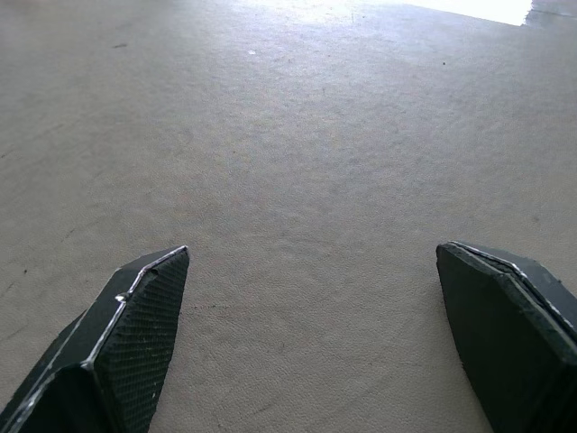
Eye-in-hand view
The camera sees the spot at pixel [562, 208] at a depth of 4.6 inches.
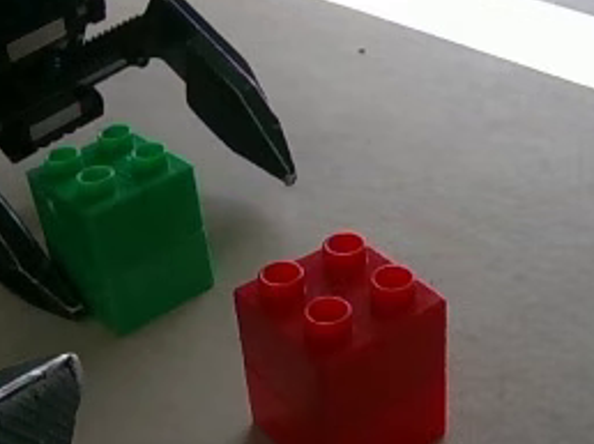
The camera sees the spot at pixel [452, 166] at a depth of 11.1 inches.
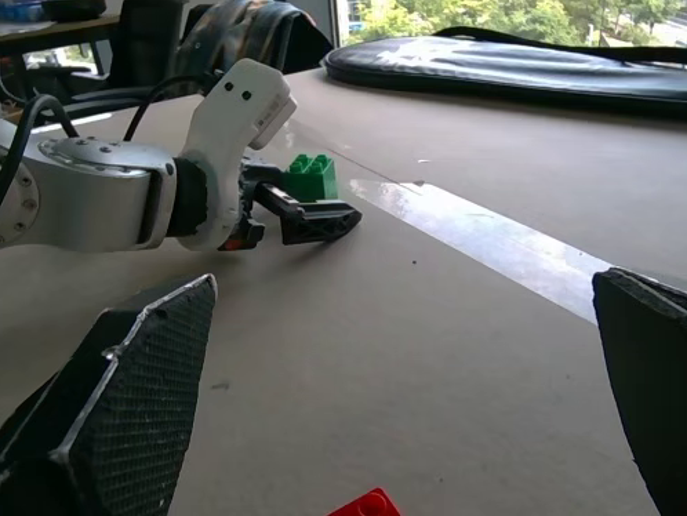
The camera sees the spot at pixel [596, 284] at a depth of 3.7 inches.
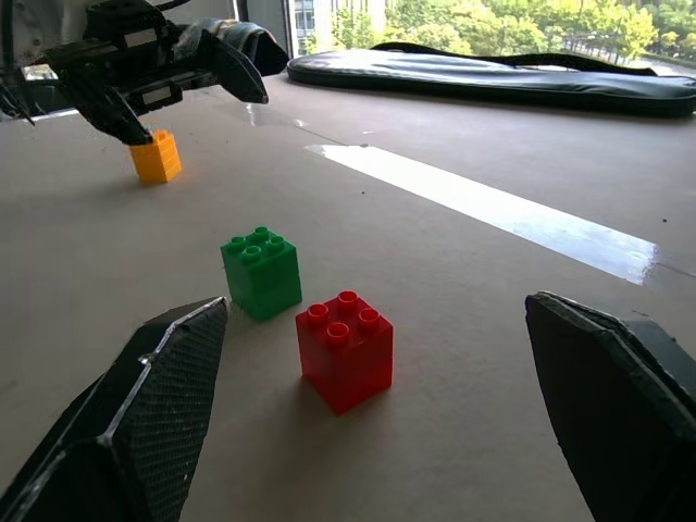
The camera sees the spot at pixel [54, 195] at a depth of 15.4 inches.
